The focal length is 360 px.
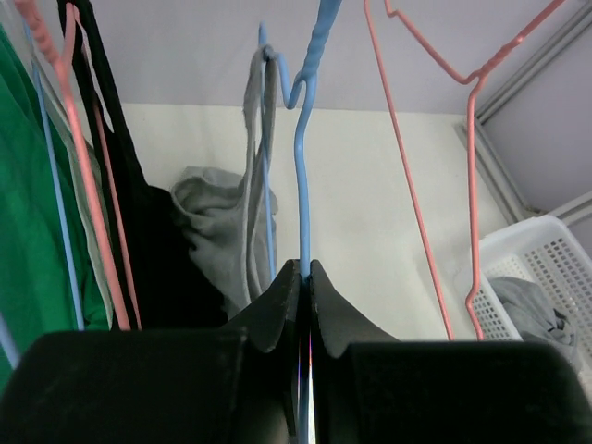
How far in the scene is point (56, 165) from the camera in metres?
0.31

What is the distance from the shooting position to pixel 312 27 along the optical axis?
0.59m

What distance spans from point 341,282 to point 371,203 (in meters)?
0.18

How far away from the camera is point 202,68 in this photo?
613mm

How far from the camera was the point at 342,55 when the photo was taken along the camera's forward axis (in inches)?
25.84

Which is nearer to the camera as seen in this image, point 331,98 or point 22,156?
point 22,156

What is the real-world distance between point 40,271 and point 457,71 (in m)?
0.81

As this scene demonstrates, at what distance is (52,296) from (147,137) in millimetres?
364

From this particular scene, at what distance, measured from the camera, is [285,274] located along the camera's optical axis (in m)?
0.12

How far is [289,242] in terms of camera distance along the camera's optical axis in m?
0.61

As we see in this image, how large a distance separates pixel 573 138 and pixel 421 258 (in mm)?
421

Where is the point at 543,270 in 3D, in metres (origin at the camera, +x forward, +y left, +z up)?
(0.715, -0.485, -0.096)

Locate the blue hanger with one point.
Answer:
(302,166)

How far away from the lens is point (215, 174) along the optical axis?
575 mm

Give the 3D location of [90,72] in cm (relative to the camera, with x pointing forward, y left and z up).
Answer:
(25.5, 15.0, 10.7)

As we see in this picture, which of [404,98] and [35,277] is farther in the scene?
[404,98]

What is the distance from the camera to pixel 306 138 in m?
0.73

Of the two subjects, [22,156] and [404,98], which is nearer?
[22,156]
